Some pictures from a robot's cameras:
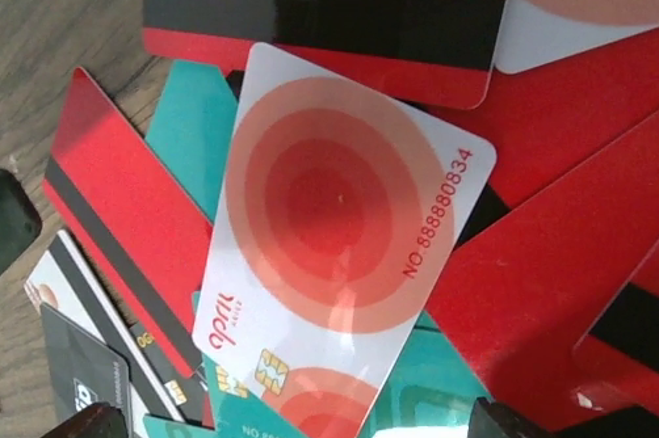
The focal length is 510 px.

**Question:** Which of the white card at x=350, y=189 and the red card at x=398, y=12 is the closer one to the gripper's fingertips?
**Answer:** the white card

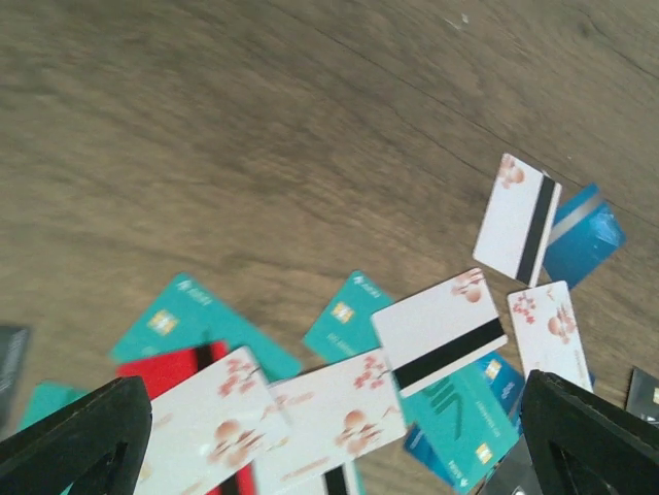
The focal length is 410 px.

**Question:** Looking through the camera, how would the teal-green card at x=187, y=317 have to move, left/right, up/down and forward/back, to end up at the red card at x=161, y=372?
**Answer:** 1.1cm to the left, 2.7cm down and 0.8cm back

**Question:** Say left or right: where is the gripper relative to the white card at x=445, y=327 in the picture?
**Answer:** left

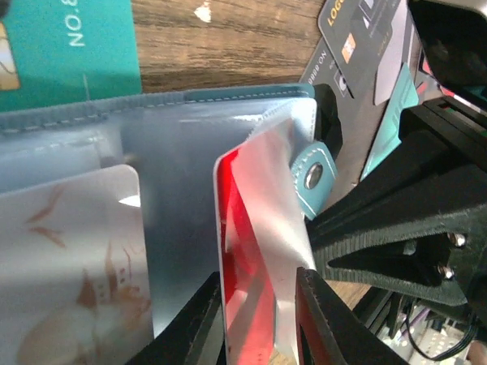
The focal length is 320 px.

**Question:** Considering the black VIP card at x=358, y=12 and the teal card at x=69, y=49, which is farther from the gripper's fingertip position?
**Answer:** the black VIP card

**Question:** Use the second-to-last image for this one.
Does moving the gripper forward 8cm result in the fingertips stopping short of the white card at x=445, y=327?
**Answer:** yes

